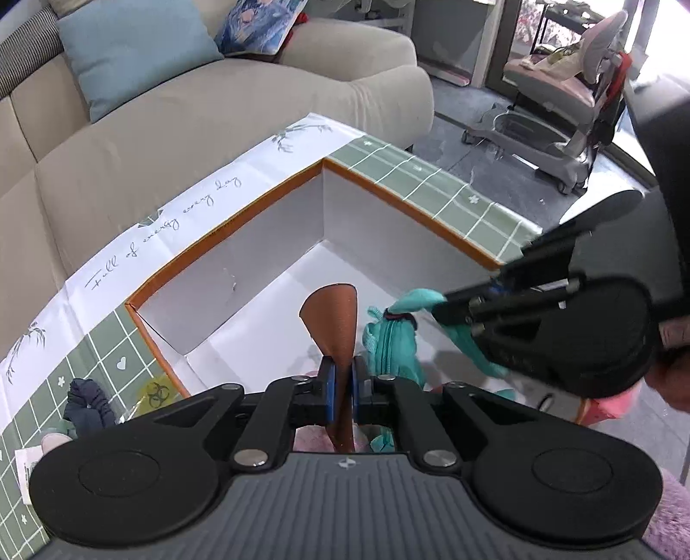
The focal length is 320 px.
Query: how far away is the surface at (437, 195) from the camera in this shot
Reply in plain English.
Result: It's roughly 419 mm from the lens.
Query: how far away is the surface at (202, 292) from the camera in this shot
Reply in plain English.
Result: It's roughly 250 mm from the lens.
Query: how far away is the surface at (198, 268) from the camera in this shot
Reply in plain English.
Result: It's roughly 232 mm from the lens.
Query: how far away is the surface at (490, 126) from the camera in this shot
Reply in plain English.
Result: It's roughly 1154 mm from the lens.
